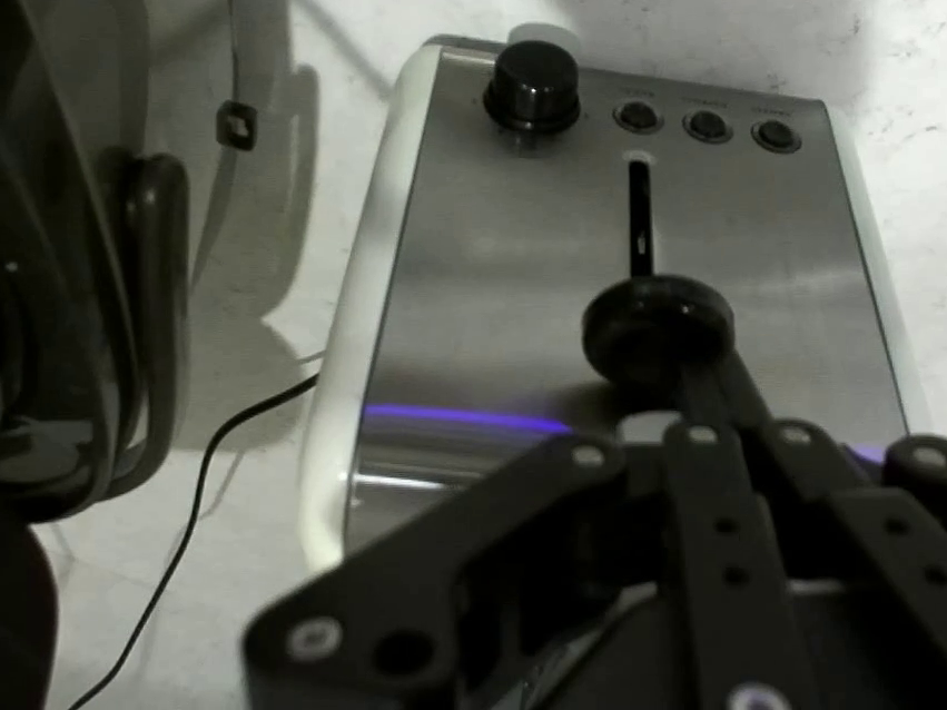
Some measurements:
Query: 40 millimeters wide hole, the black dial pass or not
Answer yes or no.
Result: yes
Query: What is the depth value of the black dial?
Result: 236 millimeters
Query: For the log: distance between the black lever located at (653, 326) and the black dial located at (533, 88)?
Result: 101 millimeters
